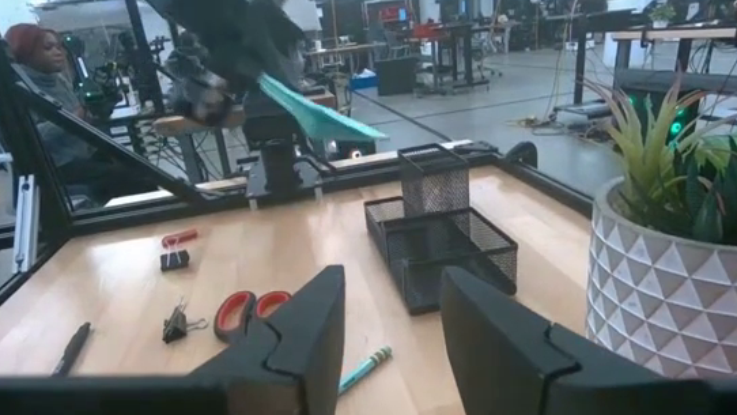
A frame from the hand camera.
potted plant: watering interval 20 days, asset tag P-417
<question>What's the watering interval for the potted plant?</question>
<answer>20 days</answer>
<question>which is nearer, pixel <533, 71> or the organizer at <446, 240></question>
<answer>organizer at <446, 240></answer>
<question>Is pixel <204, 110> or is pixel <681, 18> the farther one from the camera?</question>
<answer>pixel <681, 18></answer>
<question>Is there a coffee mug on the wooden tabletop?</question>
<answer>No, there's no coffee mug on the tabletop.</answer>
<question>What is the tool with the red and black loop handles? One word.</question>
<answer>Scissors</answer>
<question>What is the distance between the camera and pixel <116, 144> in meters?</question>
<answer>0.64</answer>
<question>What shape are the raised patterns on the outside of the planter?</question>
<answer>They are triangles.</answer>
